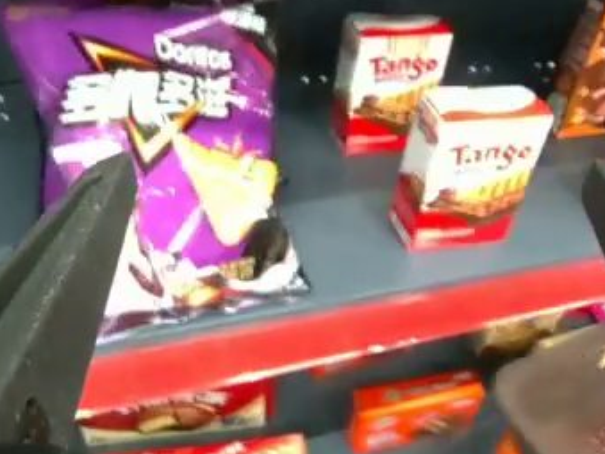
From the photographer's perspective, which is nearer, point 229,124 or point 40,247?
point 40,247

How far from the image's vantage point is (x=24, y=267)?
0.304 feet

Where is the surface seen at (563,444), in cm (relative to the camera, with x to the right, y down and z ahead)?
(24.1, 20.0, 54.6)

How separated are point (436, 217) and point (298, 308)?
140 mm

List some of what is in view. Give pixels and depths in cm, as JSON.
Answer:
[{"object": "purple bags", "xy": [156, 140], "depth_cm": 38.7}]

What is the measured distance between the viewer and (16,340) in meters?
0.081

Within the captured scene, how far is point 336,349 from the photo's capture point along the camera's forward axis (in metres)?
0.476

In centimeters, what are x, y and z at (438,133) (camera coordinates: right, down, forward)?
(10.2, -7.0, 43.6)

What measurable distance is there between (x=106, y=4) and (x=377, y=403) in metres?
0.564

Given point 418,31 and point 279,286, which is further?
point 418,31

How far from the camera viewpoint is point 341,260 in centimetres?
50.4

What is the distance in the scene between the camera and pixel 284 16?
1.931ft

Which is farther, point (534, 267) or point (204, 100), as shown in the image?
point (534, 267)

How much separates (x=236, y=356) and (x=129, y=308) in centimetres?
9.1

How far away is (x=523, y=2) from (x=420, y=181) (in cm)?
33.0

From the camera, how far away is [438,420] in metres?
0.822

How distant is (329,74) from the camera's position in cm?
65.1

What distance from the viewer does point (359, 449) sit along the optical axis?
2.645 feet
